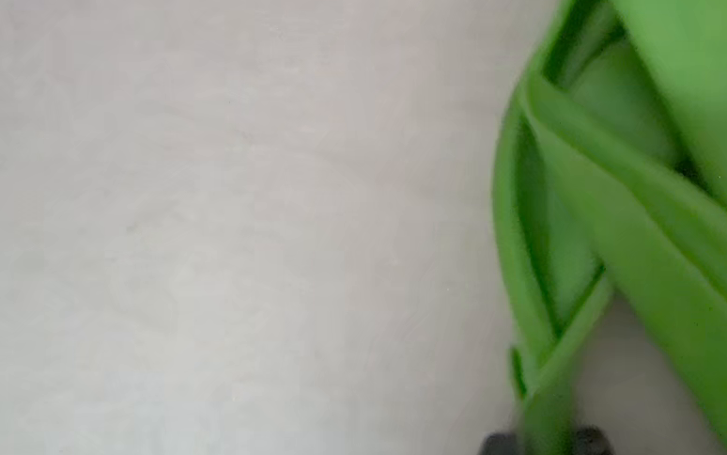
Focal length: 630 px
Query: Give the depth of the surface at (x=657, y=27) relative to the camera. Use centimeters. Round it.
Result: I'd say 7 centimeters.
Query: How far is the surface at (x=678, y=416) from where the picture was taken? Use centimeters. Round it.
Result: Depth: 9 centimeters.
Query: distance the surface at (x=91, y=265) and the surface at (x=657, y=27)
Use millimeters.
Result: Around 99 millimeters.
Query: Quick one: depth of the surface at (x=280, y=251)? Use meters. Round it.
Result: Maybe 0.11 meters.
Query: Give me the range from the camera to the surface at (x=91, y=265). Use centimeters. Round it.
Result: About 12 centimeters from the camera.
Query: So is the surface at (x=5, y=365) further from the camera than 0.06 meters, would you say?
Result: yes
